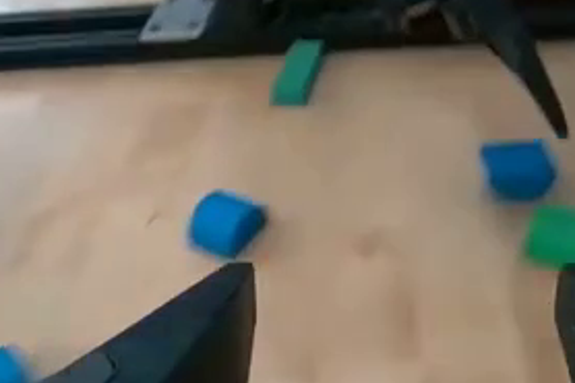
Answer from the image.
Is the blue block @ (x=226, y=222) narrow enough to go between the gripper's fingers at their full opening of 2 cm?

Nope

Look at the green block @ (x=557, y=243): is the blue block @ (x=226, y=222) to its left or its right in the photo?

left

